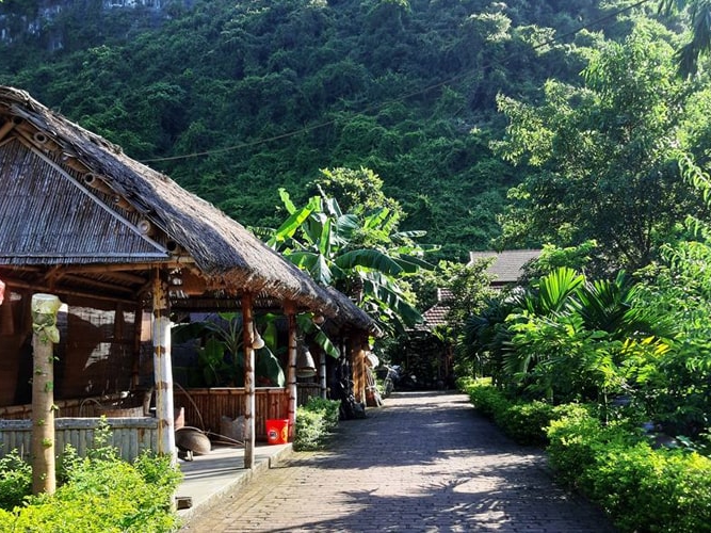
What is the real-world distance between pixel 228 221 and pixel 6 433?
6.56m

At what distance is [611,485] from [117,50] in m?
56.9

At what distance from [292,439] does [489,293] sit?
1544 cm

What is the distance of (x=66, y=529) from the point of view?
4.54 metres

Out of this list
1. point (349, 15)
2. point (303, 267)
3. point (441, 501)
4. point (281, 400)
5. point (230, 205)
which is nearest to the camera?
point (441, 501)

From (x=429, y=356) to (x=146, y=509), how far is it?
2912 centimetres

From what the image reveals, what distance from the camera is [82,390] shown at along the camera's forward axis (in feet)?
39.0

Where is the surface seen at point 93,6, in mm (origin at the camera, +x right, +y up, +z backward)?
(-27226, 26966, -72197)

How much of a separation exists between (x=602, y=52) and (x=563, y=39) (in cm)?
3350

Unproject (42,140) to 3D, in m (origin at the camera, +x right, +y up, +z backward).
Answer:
(-3.78, 1.52, -8.40)

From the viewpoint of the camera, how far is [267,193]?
42.8 metres

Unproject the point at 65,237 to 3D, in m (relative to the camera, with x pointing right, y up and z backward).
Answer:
(-3.37, 0.34, -8.09)

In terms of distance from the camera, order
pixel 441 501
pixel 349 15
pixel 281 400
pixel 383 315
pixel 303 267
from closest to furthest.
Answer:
pixel 441 501 < pixel 281 400 < pixel 303 267 < pixel 383 315 < pixel 349 15

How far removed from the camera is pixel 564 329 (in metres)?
9.20

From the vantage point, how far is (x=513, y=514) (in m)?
7.56

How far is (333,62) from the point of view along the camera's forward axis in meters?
55.2

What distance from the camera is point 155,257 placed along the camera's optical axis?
7.88m

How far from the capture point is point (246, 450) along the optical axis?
10211 millimetres

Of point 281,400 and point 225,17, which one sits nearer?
point 281,400

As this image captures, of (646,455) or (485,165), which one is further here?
(485,165)

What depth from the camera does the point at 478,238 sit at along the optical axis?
40970 mm

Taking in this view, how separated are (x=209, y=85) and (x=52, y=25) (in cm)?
2427
